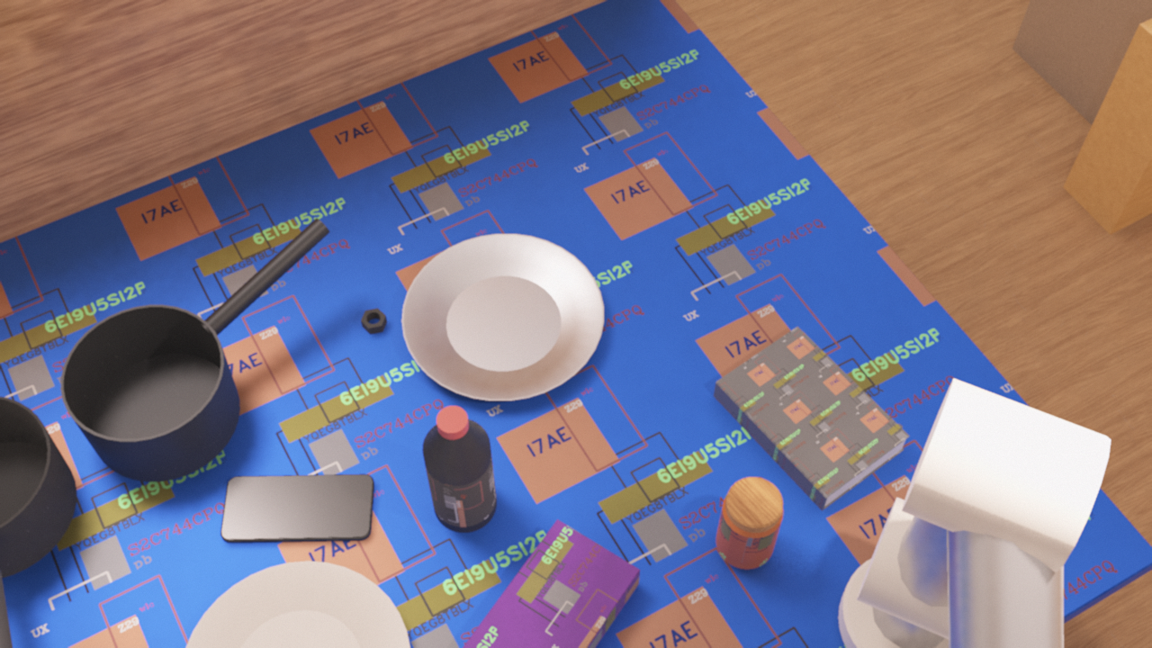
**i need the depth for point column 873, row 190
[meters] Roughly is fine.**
about 2.5 m

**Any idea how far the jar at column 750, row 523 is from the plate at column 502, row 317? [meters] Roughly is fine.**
about 0.4 m

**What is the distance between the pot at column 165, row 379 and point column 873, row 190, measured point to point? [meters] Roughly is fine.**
about 1.5 m

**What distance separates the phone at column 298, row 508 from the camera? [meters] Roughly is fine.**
about 1.4 m

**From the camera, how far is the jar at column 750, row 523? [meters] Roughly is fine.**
about 1.3 m

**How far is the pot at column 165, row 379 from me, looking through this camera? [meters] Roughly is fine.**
about 1.5 m

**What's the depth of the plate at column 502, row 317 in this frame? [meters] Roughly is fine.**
about 1.6 m

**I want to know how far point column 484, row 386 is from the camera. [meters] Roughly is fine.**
about 1.5 m

